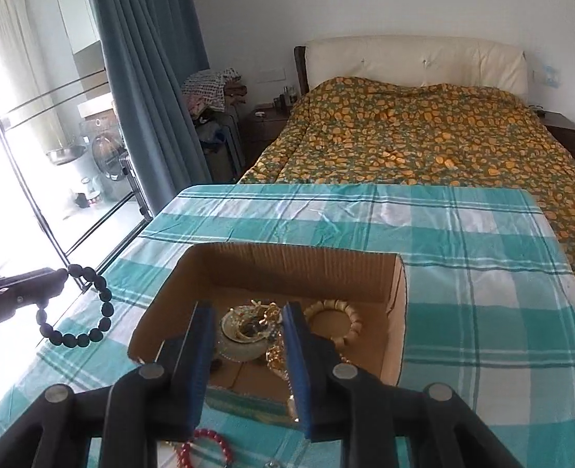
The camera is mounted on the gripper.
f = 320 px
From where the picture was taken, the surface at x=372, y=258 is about 379mm away.
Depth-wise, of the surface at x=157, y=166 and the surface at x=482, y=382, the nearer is the surface at x=482, y=382.
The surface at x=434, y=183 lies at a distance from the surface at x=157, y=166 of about 1485mm.
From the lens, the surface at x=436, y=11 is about 1643mm away.
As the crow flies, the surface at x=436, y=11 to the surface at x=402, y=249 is 2116mm.
